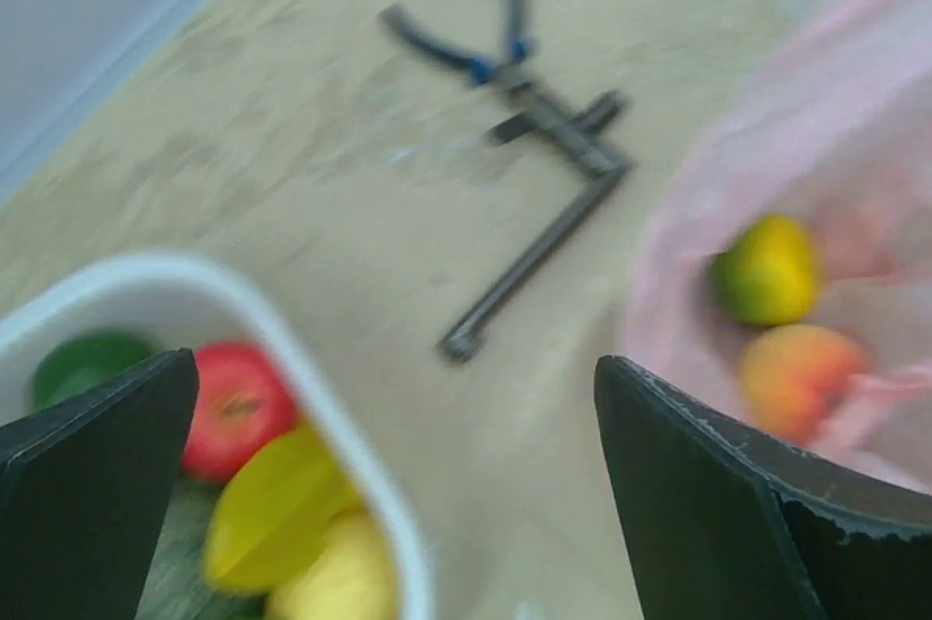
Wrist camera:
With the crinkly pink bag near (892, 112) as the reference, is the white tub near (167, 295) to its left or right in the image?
left
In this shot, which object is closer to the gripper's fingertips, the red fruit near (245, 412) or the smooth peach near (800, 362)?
the red fruit
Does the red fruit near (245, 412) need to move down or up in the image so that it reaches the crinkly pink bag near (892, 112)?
up
